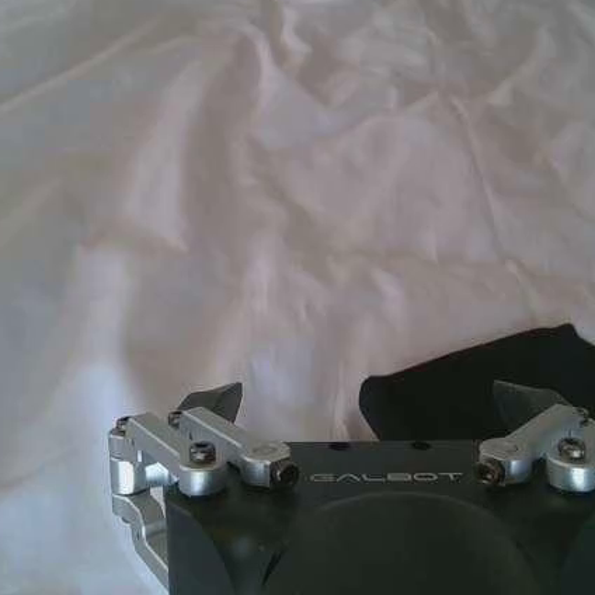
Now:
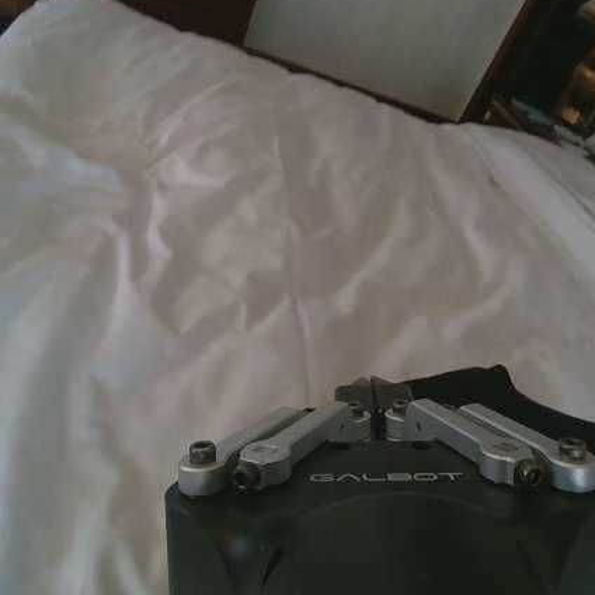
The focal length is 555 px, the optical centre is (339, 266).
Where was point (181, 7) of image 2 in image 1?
out of view
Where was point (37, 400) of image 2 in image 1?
[199, 148]
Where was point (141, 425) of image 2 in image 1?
[303, 180]
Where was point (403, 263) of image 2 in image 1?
[555, 76]
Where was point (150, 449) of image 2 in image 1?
[317, 199]
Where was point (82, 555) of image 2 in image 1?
[264, 268]
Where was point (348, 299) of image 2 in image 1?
[502, 98]
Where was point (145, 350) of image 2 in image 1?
[298, 120]
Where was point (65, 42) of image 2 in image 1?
out of view
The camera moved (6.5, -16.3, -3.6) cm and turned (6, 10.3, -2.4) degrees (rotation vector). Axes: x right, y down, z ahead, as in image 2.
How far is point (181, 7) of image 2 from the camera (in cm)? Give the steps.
In image 1: out of view, so can't triangulate
Estimated depth ≈ 257.5 cm
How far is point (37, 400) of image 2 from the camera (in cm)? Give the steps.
In image 1: (199, 148)
Lens distortion: small
Without the rotation = (199, 148) rotated by (-6, -10.3, 2.4) degrees = (94, 194)
Parallax in y = 194 - 400 = -206 px
Pixels from centre = 194 - 266 = -72 px
Depth = (focal length × move down - pixels from centre × move ahead) / parallax = (555 × (-16.3) - (-72) × (-3.6)) / (-206) = (-9046.5 - 259.2) / (-206) = -9305.7 / (-206) = 45.2 cm
